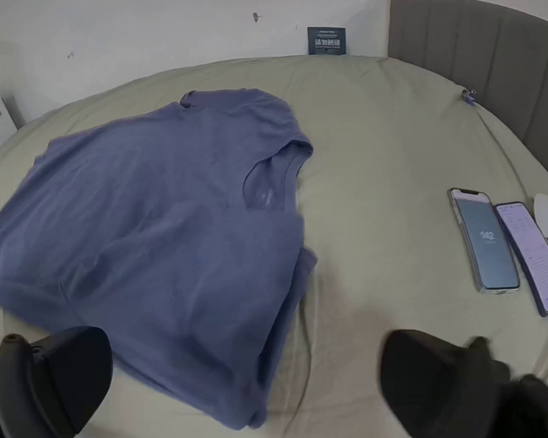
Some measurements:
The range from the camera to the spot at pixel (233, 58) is 935 millimeters.
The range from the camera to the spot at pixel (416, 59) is 636 millimeters.
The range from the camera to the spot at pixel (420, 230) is 233 millimeters.
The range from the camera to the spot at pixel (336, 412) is 133 millimeters.
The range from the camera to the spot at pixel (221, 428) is 127 millimeters.
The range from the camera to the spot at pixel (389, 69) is 604 millimeters.
